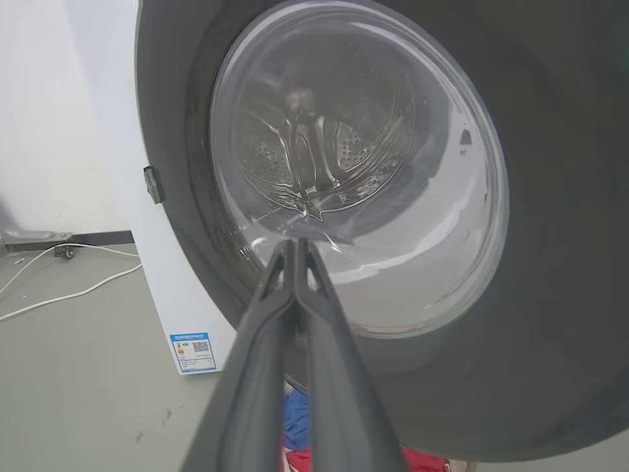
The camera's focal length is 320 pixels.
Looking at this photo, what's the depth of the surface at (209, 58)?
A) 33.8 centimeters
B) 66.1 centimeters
A) 33.8 centimeters
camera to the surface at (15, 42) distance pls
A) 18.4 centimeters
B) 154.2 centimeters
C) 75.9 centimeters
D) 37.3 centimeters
C) 75.9 centimeters
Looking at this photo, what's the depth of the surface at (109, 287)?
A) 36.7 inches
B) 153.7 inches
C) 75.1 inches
A) 36.7 inches
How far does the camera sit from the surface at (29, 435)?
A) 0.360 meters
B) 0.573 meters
B) 0.573 meters
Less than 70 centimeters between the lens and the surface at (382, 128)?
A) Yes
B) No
A) Yes
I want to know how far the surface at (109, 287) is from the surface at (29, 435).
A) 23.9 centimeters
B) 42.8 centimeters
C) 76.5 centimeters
B) 42.8 centimeters
